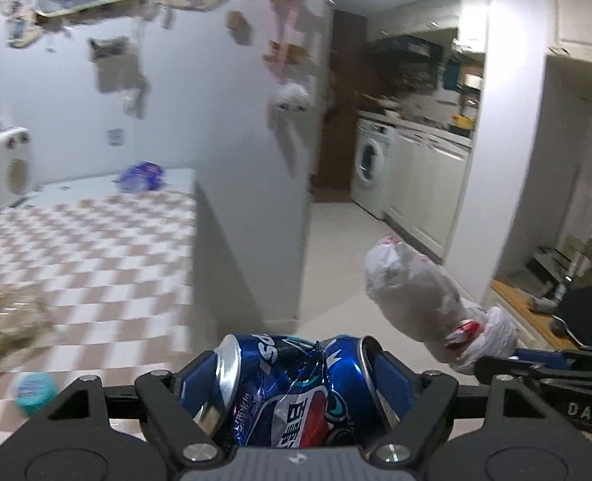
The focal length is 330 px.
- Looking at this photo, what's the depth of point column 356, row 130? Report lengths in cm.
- 334.1 centimeters
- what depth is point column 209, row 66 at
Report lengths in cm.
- 93.9 centimeters
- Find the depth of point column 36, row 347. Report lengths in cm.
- 28.8 centimeters
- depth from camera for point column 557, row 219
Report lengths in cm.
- 149.6 centimeters
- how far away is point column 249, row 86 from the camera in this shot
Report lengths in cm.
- 100.1 centimeters
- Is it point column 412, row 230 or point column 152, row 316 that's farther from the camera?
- Point column 412, row 230
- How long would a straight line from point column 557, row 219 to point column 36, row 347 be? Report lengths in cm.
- 224.5 centimeters
